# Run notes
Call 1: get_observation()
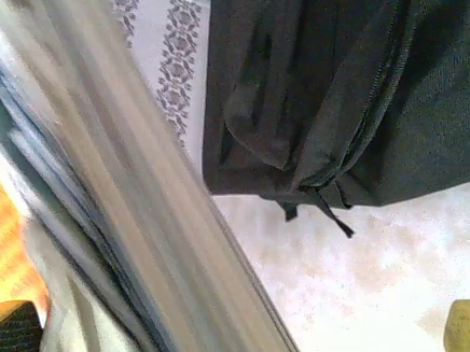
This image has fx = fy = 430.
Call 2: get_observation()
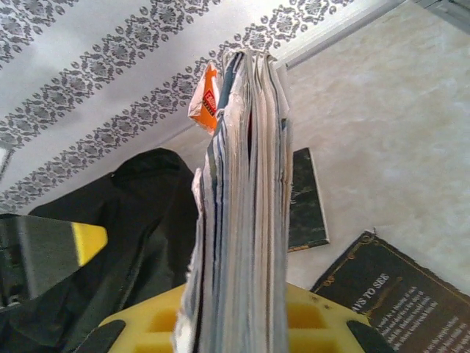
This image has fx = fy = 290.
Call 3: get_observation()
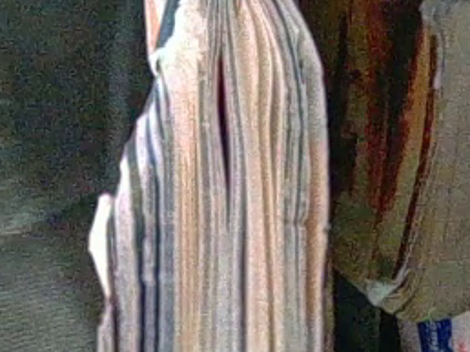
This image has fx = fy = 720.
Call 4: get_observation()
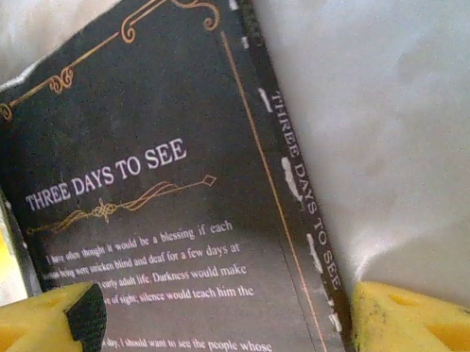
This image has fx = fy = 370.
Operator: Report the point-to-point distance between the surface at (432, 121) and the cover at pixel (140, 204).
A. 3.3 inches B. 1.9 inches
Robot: A
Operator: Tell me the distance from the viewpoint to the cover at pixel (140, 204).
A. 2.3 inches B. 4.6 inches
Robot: B
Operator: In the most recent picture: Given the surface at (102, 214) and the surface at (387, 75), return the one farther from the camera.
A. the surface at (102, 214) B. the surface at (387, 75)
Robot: A
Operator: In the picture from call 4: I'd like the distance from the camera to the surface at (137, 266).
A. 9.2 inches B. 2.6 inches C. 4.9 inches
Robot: C
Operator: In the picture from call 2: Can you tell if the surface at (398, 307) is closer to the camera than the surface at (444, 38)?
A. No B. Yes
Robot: B
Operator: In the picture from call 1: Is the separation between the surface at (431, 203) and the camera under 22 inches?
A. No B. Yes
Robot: B
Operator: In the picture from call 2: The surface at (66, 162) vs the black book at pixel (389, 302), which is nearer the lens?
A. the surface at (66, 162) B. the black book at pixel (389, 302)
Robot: B
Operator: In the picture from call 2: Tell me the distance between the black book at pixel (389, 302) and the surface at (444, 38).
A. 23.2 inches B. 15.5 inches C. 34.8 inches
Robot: B
